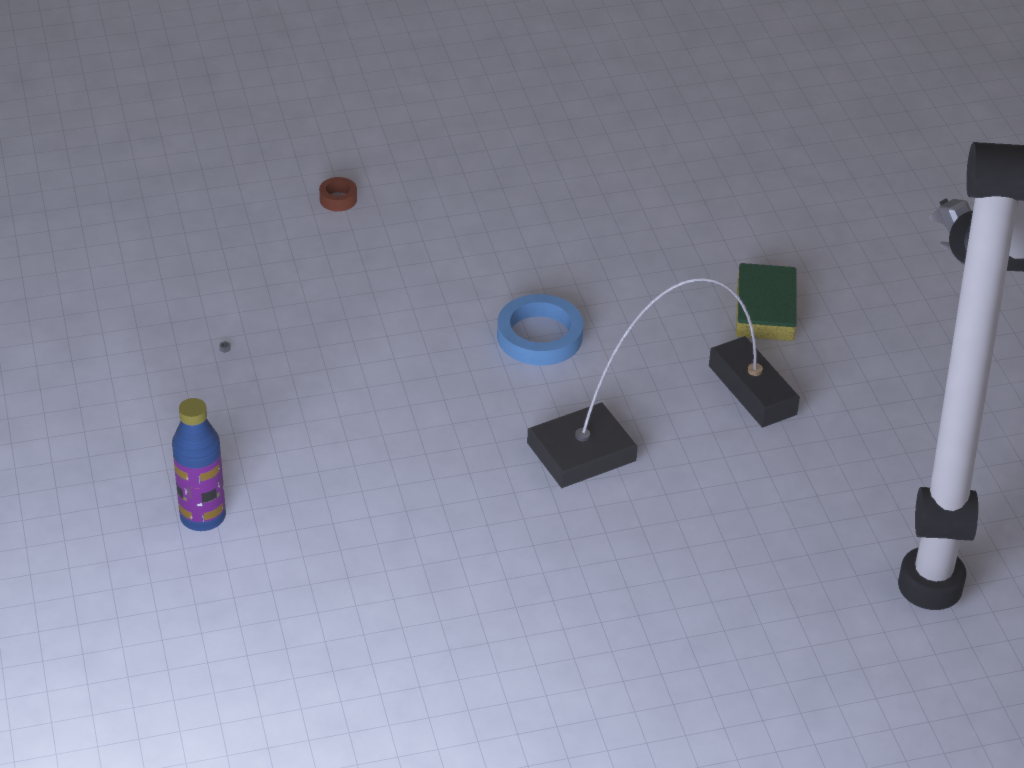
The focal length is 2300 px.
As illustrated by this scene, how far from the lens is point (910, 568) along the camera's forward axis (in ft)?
8.373

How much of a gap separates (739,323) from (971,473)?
0.490 m

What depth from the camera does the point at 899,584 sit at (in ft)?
8.426

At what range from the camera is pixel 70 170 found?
309.4cm

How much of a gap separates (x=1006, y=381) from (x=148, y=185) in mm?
1153

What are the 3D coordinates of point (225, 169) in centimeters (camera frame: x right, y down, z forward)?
(-38.7, -29.0, 310.4)

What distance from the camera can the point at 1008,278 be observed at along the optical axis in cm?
297.7

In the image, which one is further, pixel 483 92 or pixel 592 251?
pixel 483 92

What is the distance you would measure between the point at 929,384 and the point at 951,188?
400 mm

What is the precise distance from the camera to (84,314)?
9.453 ft

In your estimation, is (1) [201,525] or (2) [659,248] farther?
(2) [659,248]

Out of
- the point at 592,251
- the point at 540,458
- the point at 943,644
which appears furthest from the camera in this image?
the point at 592,251

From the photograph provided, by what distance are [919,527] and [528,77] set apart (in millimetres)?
1074

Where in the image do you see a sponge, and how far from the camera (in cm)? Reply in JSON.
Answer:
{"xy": [767, 301], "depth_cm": 288.7}

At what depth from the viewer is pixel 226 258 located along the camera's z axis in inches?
116.84

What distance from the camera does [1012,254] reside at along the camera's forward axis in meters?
2.458

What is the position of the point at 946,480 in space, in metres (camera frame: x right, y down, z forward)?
(0.464, 0.103, 2.453)

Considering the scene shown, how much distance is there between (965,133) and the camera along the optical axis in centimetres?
320.5
